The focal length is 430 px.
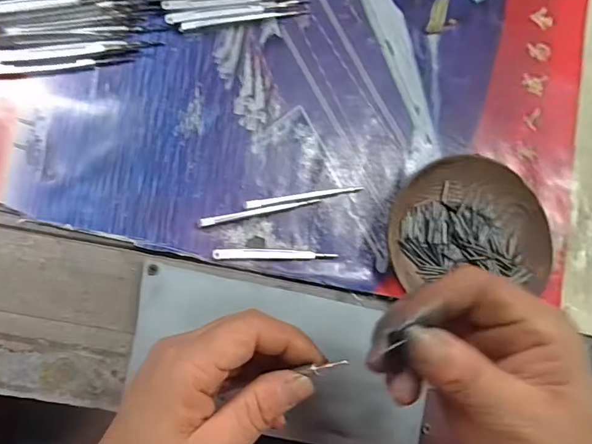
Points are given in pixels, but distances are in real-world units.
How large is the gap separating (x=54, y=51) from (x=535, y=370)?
1.068ft

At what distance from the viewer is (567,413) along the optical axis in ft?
0.640

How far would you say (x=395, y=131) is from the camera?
33.5 centimetres

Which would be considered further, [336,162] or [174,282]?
[336,162]

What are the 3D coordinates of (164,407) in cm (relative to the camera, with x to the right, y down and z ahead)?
(-5.6, 7.9, 17.6)

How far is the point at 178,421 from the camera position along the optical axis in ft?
0.574

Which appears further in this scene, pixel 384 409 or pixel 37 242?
pixel 384 409

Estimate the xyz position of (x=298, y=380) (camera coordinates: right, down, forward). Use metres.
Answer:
(0.000, 0.075, 0.204)

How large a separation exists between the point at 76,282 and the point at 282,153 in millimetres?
166

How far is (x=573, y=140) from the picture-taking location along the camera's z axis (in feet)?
1.223

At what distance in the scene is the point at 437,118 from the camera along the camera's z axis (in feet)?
1.136

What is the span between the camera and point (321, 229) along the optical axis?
31.1cm

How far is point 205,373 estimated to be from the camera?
183 mm

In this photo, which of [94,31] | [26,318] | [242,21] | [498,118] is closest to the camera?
[26,318]

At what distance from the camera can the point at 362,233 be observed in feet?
1.049

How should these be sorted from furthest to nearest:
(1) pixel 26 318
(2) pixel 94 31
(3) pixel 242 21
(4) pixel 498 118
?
(4) pixel 498 118
(3) pixel 242 21
(2) pixel 94 31
(1) pixel 26 318

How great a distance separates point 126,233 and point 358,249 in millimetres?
161

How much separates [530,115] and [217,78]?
0.240 metres

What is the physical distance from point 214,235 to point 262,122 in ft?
0.291

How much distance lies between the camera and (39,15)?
0.269m

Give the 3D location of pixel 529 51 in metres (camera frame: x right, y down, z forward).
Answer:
(0.175, -0.130, 0.374)

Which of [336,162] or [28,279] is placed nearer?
[28,279]

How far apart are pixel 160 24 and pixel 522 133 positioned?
28.0 centimetres
